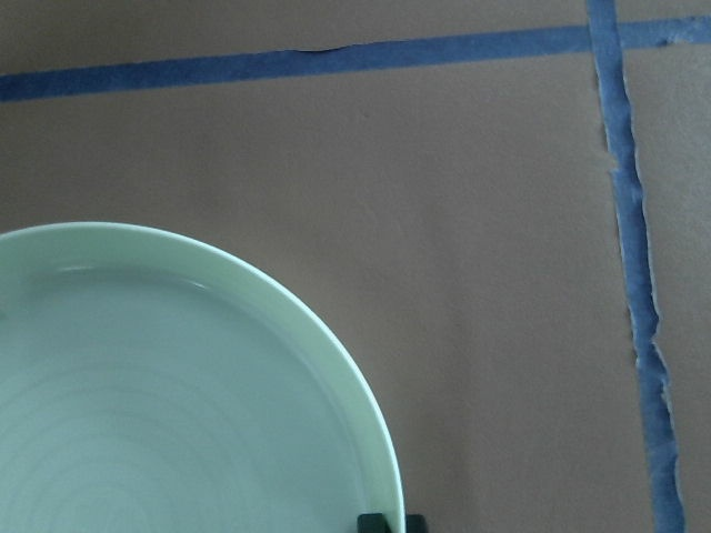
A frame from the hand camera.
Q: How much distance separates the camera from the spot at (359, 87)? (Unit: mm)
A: about 175 mm
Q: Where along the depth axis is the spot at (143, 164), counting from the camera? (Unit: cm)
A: about 17.4 cm
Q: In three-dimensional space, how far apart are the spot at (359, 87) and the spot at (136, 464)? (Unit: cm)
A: about 14.2 cm
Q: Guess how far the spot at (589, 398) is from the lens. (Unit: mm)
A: about 163 mm
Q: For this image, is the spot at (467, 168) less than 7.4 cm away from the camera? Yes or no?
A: no
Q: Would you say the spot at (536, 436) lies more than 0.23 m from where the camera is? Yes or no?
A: no
